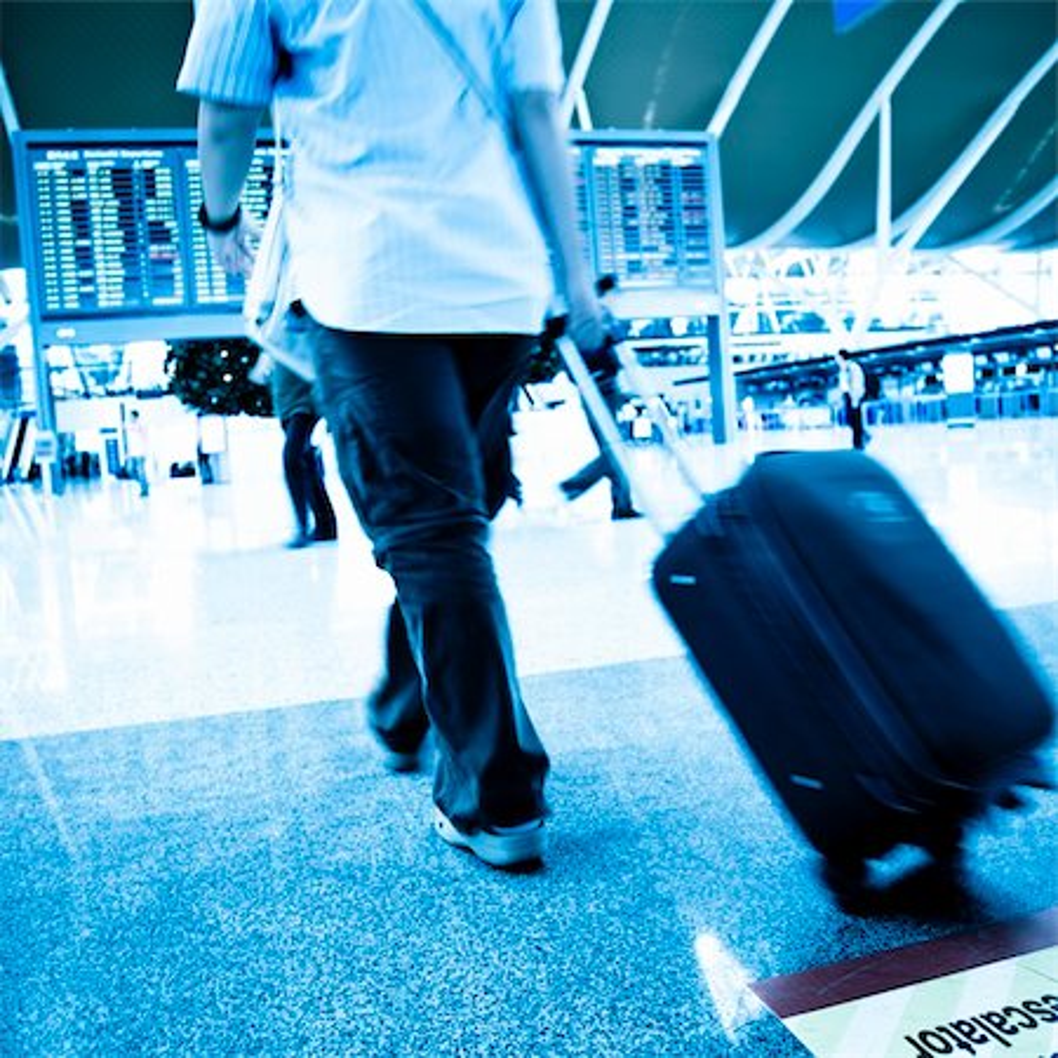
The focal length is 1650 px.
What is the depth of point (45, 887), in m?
2.589
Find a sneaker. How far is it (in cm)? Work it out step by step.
Position in the image: (494, 842)
Edges: (433, 828), (541, 849)
Apparent size = sqrt((541 - 433)**2 + (849 - 828)**2) = 110 px
True size ~ 17.3 cm
Distance = focal length * true size / apparent size = 1650 * 17.3 / 110 = 259.5 cm
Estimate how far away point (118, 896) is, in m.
2.546
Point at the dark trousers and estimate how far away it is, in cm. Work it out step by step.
Position in the image: (438, 553)
Edges: (405, 337), (480, 826)
Apparent size = sqrt((480 - 405)**2 + (826 - 337)**2) = 495 px
True size ~ 78.7 cm
Distance = focal length * true size / apparent size = 1650 * 78.7 / 495 = 262.3 cm
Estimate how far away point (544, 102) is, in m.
2.674
